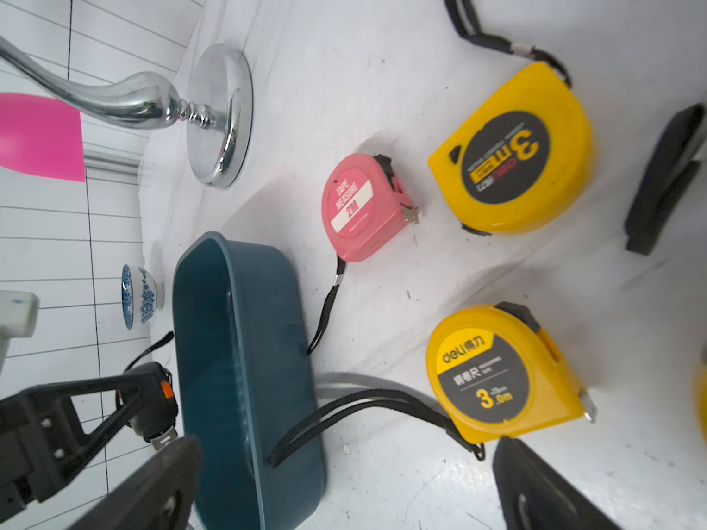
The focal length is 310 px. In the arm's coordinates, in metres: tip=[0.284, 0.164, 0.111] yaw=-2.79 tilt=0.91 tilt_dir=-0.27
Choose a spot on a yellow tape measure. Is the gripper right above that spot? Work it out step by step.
Yellow tape measure: pixel (500, 374)
Spot straight below the gripper: (461, 397)
Error right in the picture: about 0.018 m
Error up in the picture: about 0.014 m
Picture right, in the arm's axes = (cos(yaw), sin(yaw)) = (cos(-2.79), sin(-2.79)) = (-0.939, -0.344)
Picture up, in the arm's axes = (-sin(yaw), cos(yaw)) = (0.344, -0.939)
Move = error right * picture right + error up * picture up = 0.018 * (-0.939, -0.344) + 0.014 * (0.344, -0.939) = (-0.012, -0.019) m
New position = tip + move = (0.284, 0.164) + (-0.012, -0.019) = (0.272, 0.145) m
Length of the move = sqrt((-0.012)^2 + (-0.019)^2) = 0.022 m
Lined up (within 0.02 m)? 0.022 >= 0.02, so no
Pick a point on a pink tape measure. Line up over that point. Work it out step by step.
Pink tape measure: pixel (360, 206)
Spot straight below the gripper: (461, 397)
Error right in the picture: about -0.066 m
Error up in the picture: about 0.095 m
Picture right, in the arm's axes = (cos(yaw), sin(yaw)) = (cos(-2.79), sin(-2.79)) = (-0.939, -0.344)
Picture up, in the arm's axes = (-sin(yaw), cos(yaw)) = (0.344, -0.939)
Move = error right * picture right + error up * picture up = -0.066 * (-0.939, -0.344) + 0.095 * (0.344, -0.939) = (0.095, -0.067) m
New position = tip + move = (0.284, 0.164) + (0.095, -0.067) = (0.379, 0.097) m
Length of the move = sqrt(0.095^2 + (-0.067)^2) = 0.116 m
Lined up to begin with (within 0.02 m)? 0.116 >= 0.02, so no
